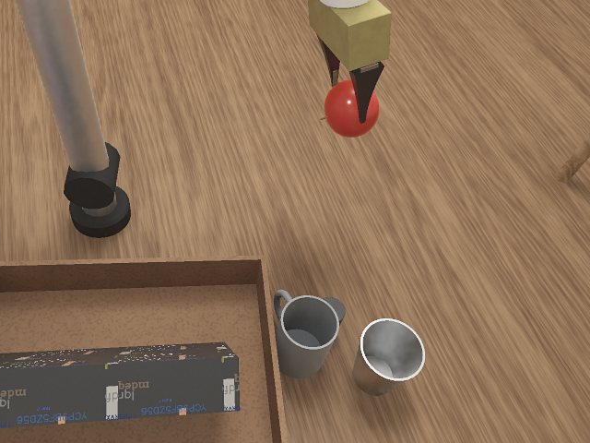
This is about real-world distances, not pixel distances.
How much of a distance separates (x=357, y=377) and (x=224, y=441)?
20.4cm

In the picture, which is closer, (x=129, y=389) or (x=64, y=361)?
(x=129, y=389)

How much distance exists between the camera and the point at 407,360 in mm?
740

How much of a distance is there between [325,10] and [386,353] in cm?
48.3

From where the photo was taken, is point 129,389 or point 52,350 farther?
point 52,350

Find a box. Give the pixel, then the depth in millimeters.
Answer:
(76, 387), 506 millimeters

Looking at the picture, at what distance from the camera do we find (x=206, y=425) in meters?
0.691

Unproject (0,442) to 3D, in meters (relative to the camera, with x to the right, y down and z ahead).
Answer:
(-0.368, 0.276, 0.637)

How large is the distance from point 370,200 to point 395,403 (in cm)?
38.0

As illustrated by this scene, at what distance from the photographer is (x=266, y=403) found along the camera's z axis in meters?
0.722

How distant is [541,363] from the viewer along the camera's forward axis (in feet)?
2.739

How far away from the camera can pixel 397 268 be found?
90.2 centimetres

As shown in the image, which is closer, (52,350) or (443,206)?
(52,350)

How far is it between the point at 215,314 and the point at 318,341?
0.531 ft

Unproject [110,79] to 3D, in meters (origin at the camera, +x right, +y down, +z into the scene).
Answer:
(-0.389, -0.298, 1.081)

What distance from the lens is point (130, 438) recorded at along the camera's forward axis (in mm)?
665

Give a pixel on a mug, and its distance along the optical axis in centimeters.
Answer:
[305, 329], 79.5 centimeters

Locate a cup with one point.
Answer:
[387,356]

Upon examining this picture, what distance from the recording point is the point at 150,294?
31.23 inches

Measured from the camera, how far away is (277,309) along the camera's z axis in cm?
77.6
